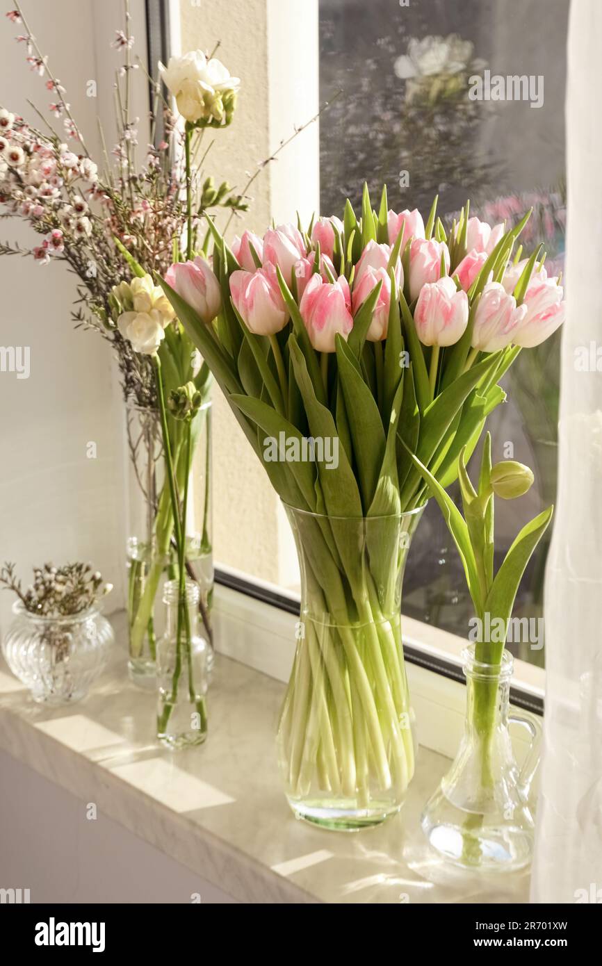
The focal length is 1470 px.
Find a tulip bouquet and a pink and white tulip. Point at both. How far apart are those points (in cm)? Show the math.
Tulip bouquet: pixel (384, 405), depth ≈ 102.8 cm
Pink and white tulip: pixel (327, 312), depth ≈ 96.3 cm
Gap across the image ≈ 7.0 cm
Depth gap = 102.8 - 96.3 = 6.5 cm
Distance = sqrt(gap across the image^2 + depth gap^2) = sqrt(7.0^2 + 6.5^2) = 9.6 cm
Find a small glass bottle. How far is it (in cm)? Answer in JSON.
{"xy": [486, 780], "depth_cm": 106.7}
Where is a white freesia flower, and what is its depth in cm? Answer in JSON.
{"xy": [199, 86], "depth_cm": 109.2}
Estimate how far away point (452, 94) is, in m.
1.175
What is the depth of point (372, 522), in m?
1.038
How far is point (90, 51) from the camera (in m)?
1.379
